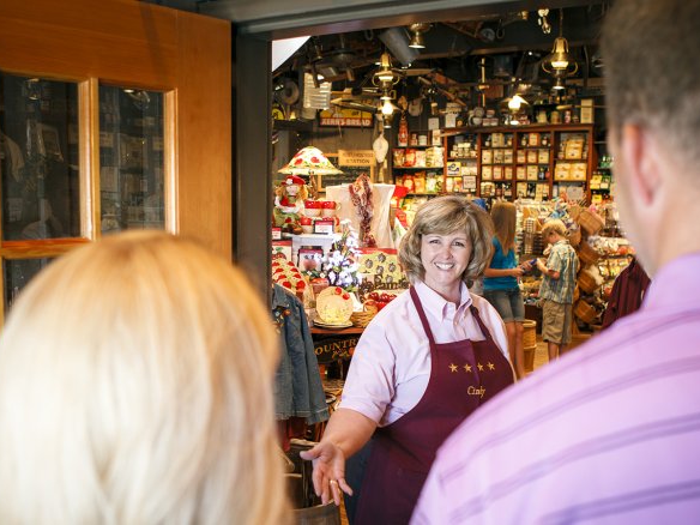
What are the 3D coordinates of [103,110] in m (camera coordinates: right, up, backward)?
(-0.60, 0.37, -1.74)

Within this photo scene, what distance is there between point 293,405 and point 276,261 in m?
1.12

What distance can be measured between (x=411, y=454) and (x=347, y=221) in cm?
350

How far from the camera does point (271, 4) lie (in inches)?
77.7

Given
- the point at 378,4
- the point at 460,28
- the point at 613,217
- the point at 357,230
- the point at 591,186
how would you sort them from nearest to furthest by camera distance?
1. the point at 378,4
2. the point at 357,230
3. the point at 460,28
4. the point at 613,217
5. the point at 591,186

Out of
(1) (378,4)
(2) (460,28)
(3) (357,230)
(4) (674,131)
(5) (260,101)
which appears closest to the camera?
(4) (674,131)

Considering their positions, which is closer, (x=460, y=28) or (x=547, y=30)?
(x=547, y=30)

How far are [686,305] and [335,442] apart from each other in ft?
4.42

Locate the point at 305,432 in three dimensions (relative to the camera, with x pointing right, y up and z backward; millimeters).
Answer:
(-253, -954, -4043)

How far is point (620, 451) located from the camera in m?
0.71

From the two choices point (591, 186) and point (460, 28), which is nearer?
point (460, 28)

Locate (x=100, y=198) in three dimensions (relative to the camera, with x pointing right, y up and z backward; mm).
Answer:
(-603, 155, -1727)

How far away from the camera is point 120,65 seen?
1708mm

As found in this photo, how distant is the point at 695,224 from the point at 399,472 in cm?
155

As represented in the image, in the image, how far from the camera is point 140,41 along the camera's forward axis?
5.72ft

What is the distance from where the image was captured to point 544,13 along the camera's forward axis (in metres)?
6.92

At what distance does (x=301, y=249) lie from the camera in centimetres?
507

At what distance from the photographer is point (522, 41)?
852 centimetres

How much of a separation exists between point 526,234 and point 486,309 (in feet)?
25.7

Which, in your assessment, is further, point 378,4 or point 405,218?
point 405,218

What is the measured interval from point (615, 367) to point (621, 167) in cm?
24

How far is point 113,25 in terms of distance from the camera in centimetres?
168

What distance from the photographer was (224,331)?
2.40 ft
